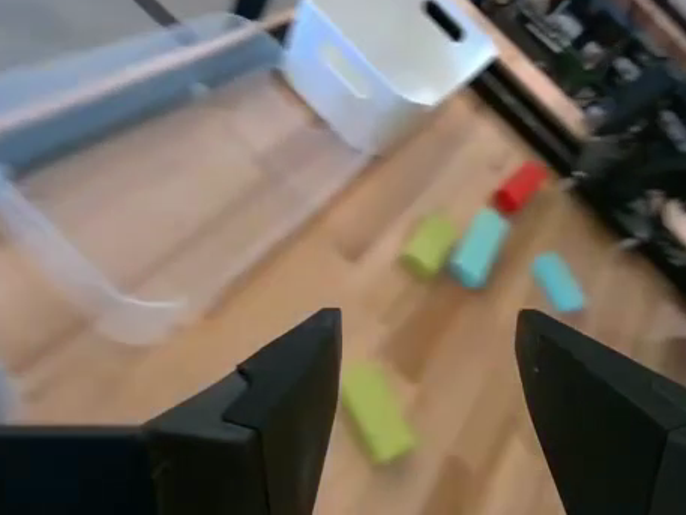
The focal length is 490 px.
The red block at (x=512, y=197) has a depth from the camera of fifty centimetres.
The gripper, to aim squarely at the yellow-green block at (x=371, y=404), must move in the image down.
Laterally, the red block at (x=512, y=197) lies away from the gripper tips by eleven centimetres to the right.
